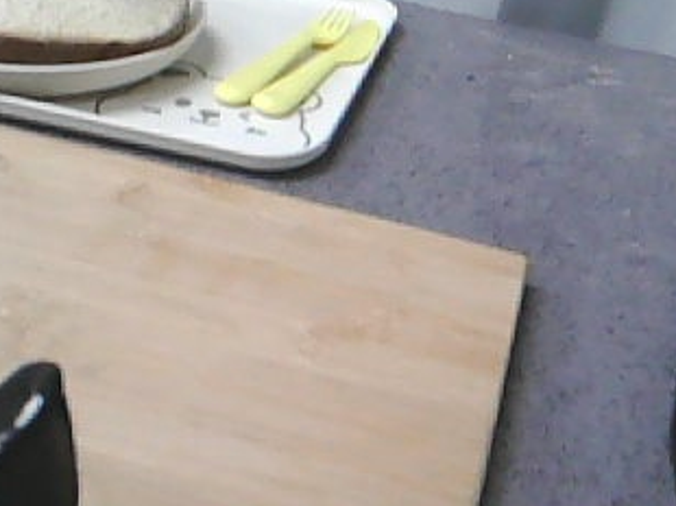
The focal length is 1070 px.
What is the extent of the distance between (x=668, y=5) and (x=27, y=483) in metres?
0.748

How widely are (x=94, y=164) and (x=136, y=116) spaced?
8.1 cm

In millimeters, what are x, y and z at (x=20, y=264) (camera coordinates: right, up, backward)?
(-121, -4, -416)

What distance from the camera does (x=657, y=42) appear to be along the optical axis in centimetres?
78.7

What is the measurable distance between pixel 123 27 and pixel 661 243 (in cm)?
29.7

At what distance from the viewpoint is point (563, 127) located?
0.623 metres

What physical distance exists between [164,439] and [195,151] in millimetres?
211

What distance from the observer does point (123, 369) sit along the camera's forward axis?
374 mm

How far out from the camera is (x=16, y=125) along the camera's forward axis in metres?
0.541

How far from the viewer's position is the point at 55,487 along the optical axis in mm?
112

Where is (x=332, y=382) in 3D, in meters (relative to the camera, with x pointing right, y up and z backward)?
(-0.002, -0.045, -0.382)

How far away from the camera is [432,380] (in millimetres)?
390

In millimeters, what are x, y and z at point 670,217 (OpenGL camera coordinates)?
(170, 18, -547)

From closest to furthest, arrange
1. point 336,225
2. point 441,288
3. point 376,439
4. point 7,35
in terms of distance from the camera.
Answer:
1. point 376,439
2. point 441,288
3. point 336,225
4. point 7,35

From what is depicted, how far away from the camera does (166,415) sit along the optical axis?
14.12 inches

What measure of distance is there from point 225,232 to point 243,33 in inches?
10.16

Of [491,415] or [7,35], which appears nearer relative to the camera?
[491,415]

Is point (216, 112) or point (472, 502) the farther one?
point (216, 112)

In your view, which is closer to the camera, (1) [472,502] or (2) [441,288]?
(1) [472,502]

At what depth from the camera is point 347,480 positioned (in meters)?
0.345

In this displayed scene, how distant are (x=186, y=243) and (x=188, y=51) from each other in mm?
233

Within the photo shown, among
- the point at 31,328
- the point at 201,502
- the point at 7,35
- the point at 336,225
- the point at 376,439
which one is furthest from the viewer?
the point at 7,35

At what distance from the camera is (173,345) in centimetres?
38.8
